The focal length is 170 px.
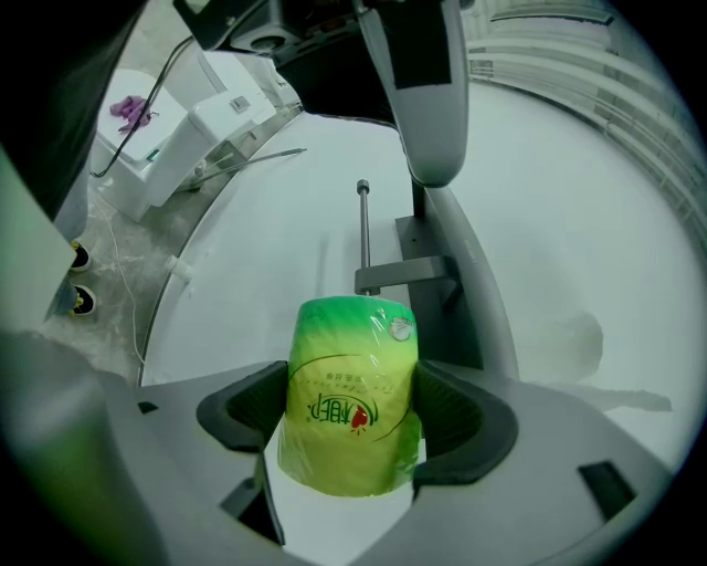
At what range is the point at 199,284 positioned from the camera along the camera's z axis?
0.393 m

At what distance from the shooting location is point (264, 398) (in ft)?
0.197

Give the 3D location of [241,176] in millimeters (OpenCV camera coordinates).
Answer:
(-702, -657, 848)

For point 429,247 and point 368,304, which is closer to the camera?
point 368,304

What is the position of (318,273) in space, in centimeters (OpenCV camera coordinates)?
(-5.2, -0.9, 25.8)

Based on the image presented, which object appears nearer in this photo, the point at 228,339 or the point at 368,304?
the point at 368,304

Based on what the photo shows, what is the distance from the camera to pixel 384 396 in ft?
0.217

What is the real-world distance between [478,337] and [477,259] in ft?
0.157

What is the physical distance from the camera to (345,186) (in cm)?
35.7

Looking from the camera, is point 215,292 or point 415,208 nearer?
point 415,208

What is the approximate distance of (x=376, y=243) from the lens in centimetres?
24.9

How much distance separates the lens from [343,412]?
6.1 centimetres

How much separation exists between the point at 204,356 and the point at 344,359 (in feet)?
1.244

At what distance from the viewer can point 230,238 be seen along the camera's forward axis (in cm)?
44.4

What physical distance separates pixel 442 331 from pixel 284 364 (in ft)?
0.503

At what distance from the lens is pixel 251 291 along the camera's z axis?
294 millimetres

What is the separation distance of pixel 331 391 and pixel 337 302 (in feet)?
0.134
